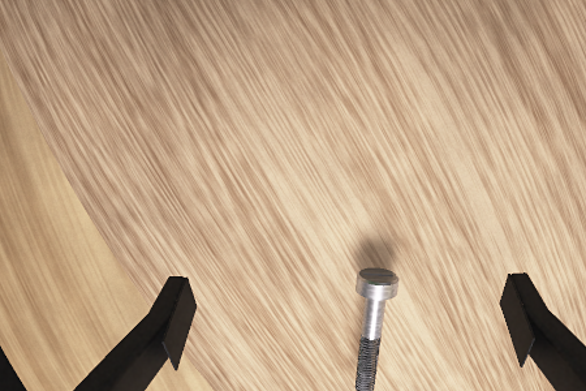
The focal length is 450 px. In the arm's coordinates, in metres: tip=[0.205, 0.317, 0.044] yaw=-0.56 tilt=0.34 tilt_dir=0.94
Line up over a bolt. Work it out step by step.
Bolt: pixel (375, 296)
Spot straight below the gripper: (343, 228)
Error right in the image ~ 0.013 m
Error up in the image ~ -0.025 m
Image right, in the arm's axes = (cos(yaw), sin(yaw)) = (cos(-0.56), sin(-0.56)) = (0.847, -0.531)
Image up, in the arm's axes = (-sin(yaw), cos(yaw)) = (0.531, 0.847)
Move = error right * image right + error up * image up = 0.013 * (0.847, -0.531) + (-0.025) * (0.531, 0.847) = (-0.002, -0.028) m
New position = tip + move = (0.205, 0.317) + (-0.002, -0.028) = (0.203, 0.289) m
Distance to move = sqrt((-0.002)**2 + (-0.028)**2) = 0.028 m
Lined up to begin with (within 0.02 m)? 0.028 >= 0.02, so no
